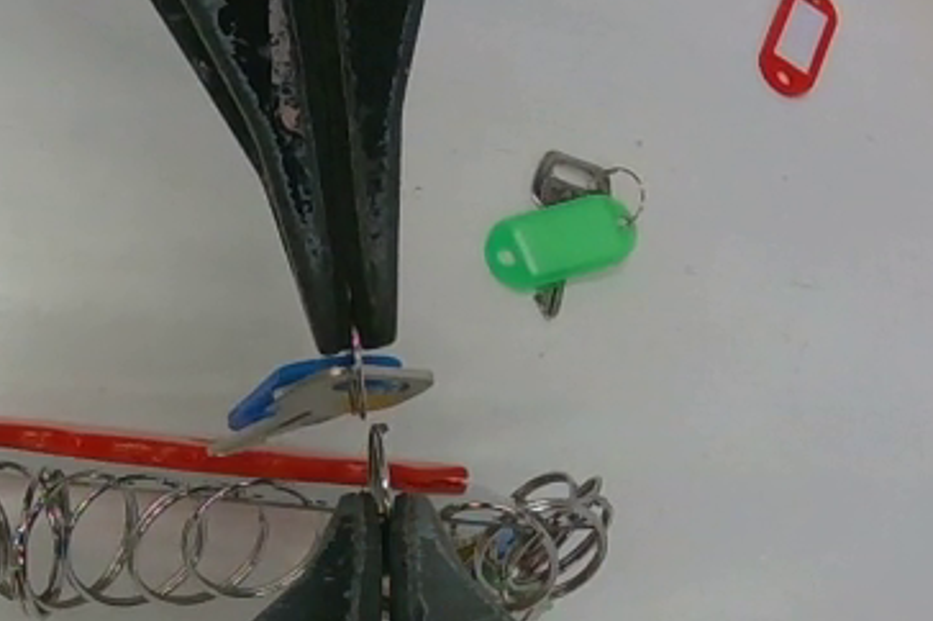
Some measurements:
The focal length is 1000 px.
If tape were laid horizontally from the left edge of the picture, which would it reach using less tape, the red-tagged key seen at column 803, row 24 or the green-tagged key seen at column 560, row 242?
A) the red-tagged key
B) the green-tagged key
B
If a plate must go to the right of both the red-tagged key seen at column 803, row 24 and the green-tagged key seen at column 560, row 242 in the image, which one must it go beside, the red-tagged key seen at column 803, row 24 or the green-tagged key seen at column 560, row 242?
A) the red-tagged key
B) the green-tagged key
A
